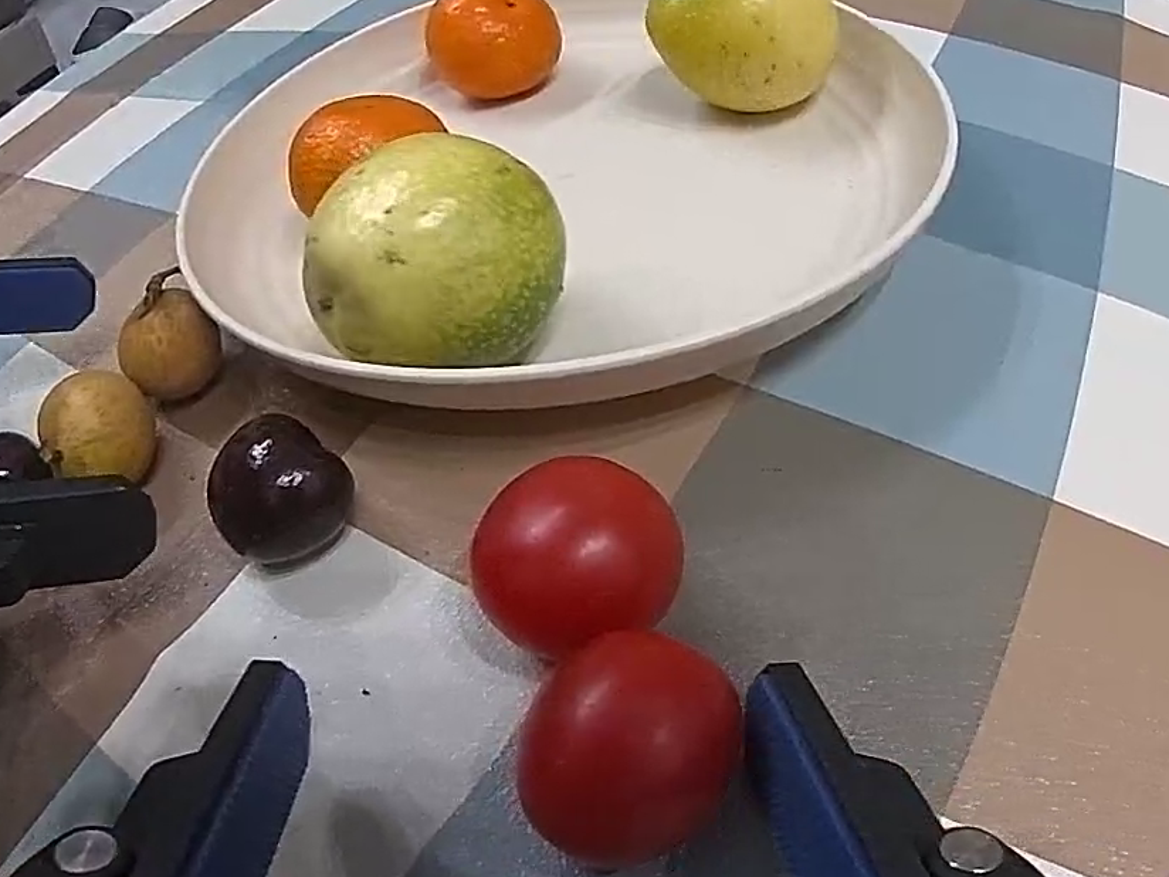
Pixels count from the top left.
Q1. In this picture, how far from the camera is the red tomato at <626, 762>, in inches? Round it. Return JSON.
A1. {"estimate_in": 4}

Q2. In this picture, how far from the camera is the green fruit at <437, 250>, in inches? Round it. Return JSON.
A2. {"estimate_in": 6}

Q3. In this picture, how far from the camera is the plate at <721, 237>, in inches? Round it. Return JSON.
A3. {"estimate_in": 9}

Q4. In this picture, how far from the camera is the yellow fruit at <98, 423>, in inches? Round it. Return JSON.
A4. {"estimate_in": 7}

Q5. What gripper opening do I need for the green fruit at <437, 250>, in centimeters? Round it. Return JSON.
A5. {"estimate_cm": 5}

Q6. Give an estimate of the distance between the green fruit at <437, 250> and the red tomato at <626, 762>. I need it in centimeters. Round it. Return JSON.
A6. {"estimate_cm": 10}

